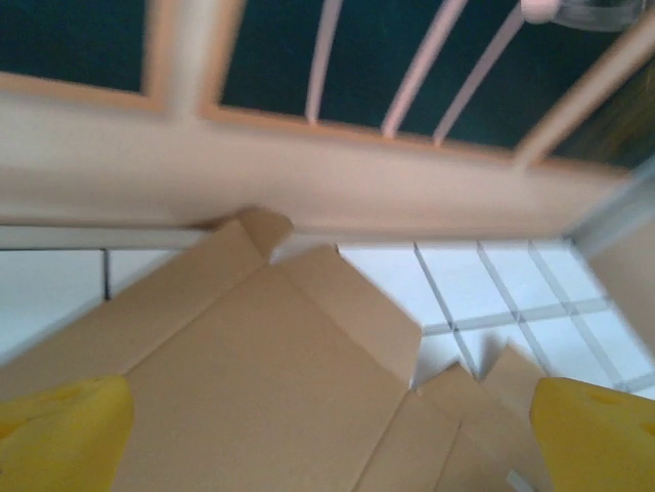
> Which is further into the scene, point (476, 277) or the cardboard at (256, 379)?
Point (476, 277).
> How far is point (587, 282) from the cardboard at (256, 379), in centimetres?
48.4 cm.
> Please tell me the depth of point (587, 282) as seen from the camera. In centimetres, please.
54.6 cm.
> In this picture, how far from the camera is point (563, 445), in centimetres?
7.8 cm.
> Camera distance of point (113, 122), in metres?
0.258 m.
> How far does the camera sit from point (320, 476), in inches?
10.5 in.
